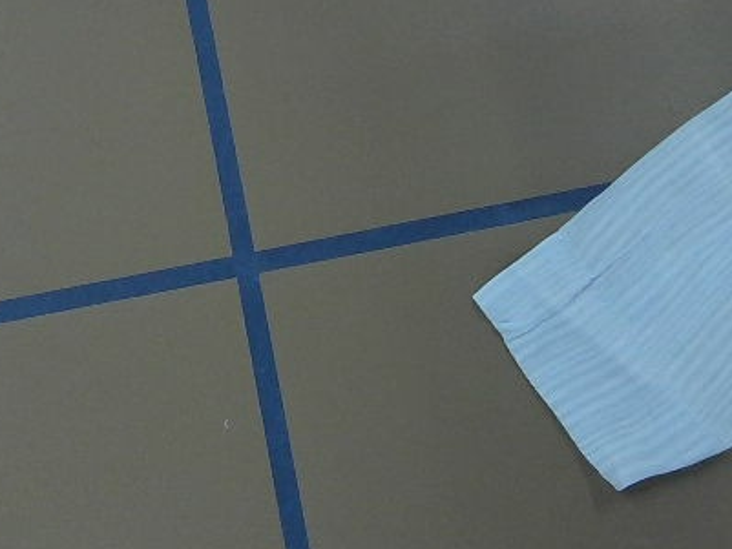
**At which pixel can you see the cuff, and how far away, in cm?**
696,345, 38.2 cm

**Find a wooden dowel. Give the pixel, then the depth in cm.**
There isn't a wooden dowel in this view.

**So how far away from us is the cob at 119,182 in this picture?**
No cob in view, so I can't say.

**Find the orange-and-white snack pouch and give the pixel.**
I can't answer that: there isn't an orange-and-white snack pouch in the photo.

